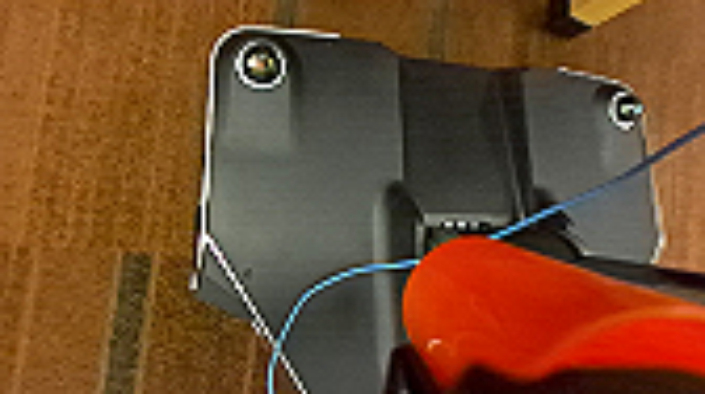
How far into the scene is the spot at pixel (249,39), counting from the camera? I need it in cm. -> 42.2
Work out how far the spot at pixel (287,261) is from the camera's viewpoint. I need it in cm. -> 40.4
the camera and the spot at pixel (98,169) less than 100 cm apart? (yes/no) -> yes
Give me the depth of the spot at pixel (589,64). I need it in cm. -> 92.9
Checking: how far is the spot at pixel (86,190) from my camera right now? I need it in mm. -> 623
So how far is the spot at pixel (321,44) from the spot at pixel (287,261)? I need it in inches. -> 10.1
